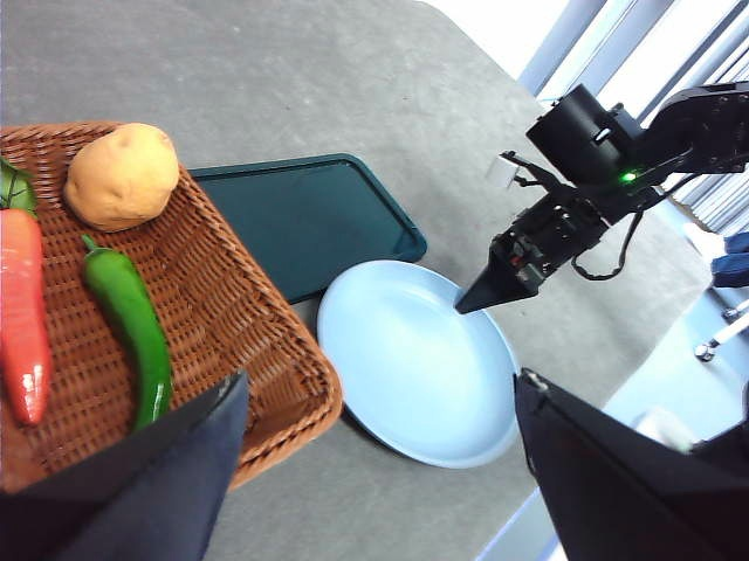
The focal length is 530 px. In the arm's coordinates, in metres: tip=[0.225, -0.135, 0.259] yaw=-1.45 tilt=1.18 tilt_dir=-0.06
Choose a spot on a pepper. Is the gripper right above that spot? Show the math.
Pepper: pixel (132, 321)
Going straight down, the gripper lands: below the image
Error right in the image ~ -0.089 m
Error up in the image ~ 0.150 m
Image right, in the arm's axes = (cos(yaw), sin(yaw)) = (cos(-1.45), sin(-1.45)) = (0.121, -0.993)
Image up, in the arm's axes = (-sin(yaw), cos(yaw)) = (0.993, 0.121)
Move = error right * image right + error up * image up = -0.089 * (0.121, -0.993) + 0.150 * (0.993, 0.121) = (0.138, 0.107) m
Target = tip + move = (0.225, -0.135) + (0.138, 0.107) = (0.363, -0.028) m
Distance to move = sqrt(0.138**2 + 0.107**2) = 0.175 m
Lined up (within 0.02 m)? 0.175 >= 0.02, so no
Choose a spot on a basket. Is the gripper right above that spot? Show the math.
Basket: pixel (252, 339)
Going straight down, the gripper lands: below the image
Error right in the image ~ -0.012 m
Error up in the image ~ 0.166 m
Image right, in the arm's axes = (cos(yaw), sin(yaw)) = (cos(-1.45), sin(-1.45)) = (0.121, -0.993)
Image up, in the arm's axes = (-sin(yaw), cos(yaw)) = (0.993, 0.121)
Move = error right * image right + error up * image up = -0.012 * (0.121, -0.993) + 0.166 * (0.993, 0.121) = (0.163, 0.032) m
Target = tip + move = (0.225, -0.135) + (0.163, 0.032) = (0.388, -0.103) m
Distance to move = sqrt(0.163**2 + 0.032**2) = 0.166 m
Lined up (within 0.02 m)? 0.166 >= 0.02, so no
